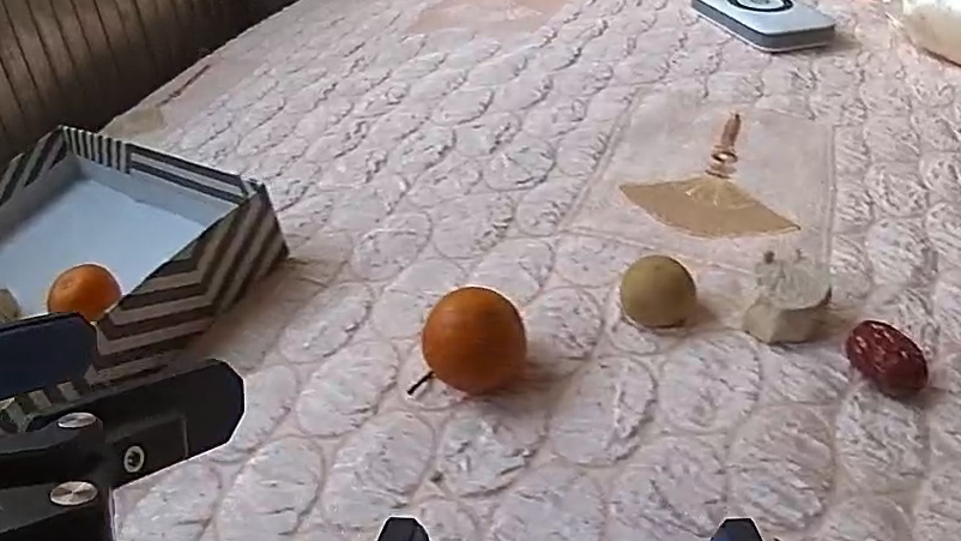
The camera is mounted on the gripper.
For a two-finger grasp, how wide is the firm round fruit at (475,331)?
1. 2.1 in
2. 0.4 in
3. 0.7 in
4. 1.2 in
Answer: 4. 1.2 in
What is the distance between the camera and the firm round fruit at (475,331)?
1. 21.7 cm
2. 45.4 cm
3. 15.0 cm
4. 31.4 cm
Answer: 1. 21.7 cm
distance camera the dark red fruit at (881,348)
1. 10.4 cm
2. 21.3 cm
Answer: 2. 21.3 cm
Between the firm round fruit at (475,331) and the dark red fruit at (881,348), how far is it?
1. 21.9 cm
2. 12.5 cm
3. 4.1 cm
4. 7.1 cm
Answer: 2. 12.5 cm
